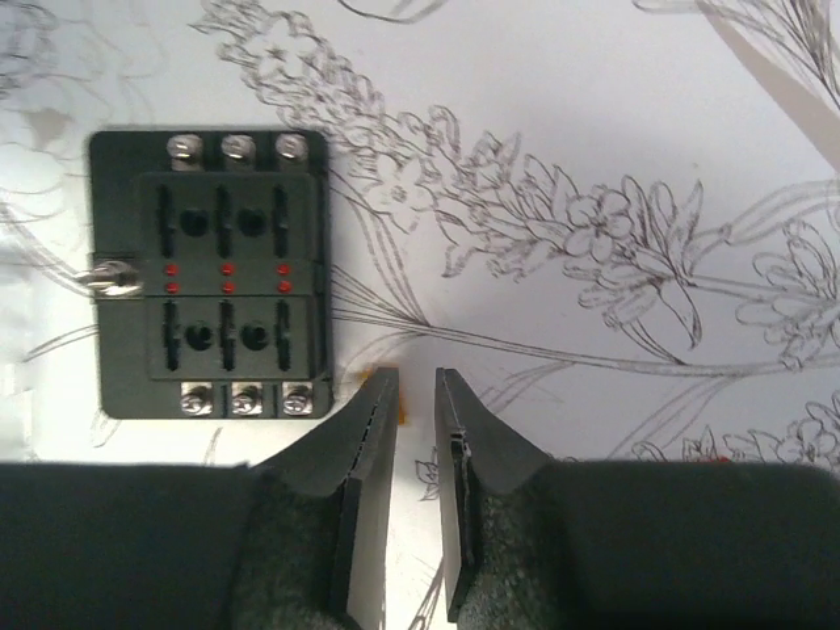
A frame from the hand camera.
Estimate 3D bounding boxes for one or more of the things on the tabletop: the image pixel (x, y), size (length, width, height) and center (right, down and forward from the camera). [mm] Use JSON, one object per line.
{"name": "black fuse box", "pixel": [208, 278], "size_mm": [84, 71, 21], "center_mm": [-61, -11, 146]}

